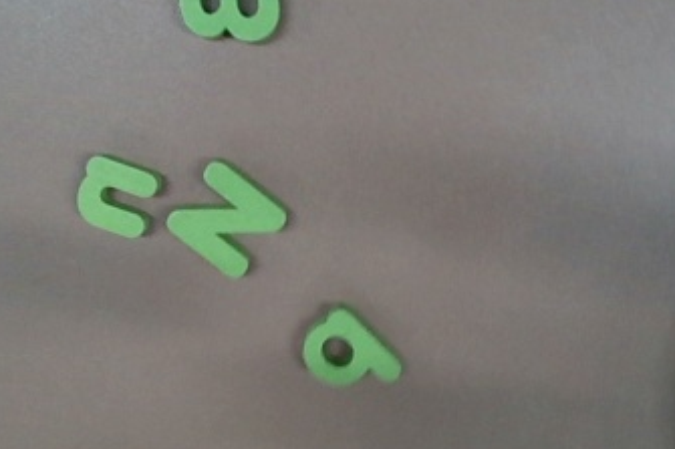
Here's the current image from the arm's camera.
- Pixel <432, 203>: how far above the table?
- Relative to the table, the height of pixel <432, 203> is 0.0cm.
